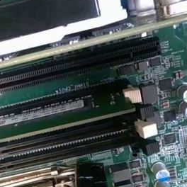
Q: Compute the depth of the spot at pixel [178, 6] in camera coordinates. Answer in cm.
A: approximately 6.9cm
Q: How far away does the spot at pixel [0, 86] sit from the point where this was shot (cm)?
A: approximately 13.3cm
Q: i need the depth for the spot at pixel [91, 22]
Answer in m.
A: approximately 0.068m
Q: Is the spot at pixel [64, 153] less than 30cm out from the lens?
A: yes
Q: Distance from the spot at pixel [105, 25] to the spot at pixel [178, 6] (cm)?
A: approximately 1.8cm
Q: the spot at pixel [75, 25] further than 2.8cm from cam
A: yes
